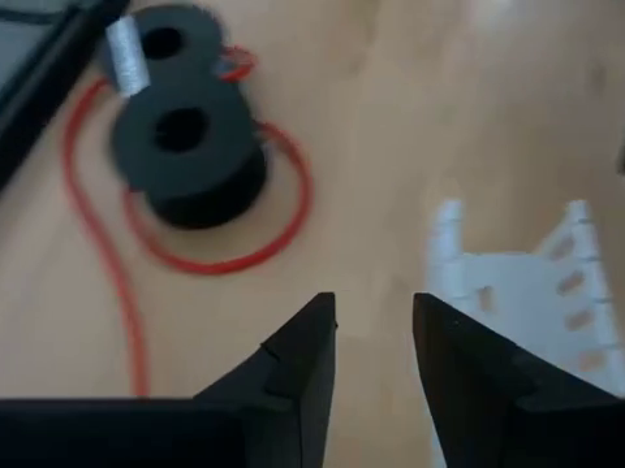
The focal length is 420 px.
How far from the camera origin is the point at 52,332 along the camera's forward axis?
0.185m

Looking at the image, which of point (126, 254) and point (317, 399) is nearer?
point (317, 399)

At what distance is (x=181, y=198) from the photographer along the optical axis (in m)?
0.172

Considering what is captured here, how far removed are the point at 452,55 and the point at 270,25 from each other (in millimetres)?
111

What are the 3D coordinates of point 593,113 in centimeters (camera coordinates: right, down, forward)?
(14.3, -6.2, 20.5)

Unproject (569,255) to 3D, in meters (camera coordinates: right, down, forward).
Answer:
(0.111, 0.009, 0.174)

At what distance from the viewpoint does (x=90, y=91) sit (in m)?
0.247

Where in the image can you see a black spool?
(182, 148)

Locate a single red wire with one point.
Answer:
(206, 267)

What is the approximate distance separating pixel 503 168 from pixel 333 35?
12.9cm

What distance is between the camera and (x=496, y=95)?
0.217 meters

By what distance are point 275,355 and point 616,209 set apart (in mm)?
183

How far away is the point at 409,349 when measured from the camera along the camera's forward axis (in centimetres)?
16.4

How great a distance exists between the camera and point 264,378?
2.48 inches

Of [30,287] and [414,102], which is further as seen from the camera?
[414,102]

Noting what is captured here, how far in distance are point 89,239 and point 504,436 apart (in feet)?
0.651

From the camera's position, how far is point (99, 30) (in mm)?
265

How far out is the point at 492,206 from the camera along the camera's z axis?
188 mm

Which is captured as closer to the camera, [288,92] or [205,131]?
[205,131]
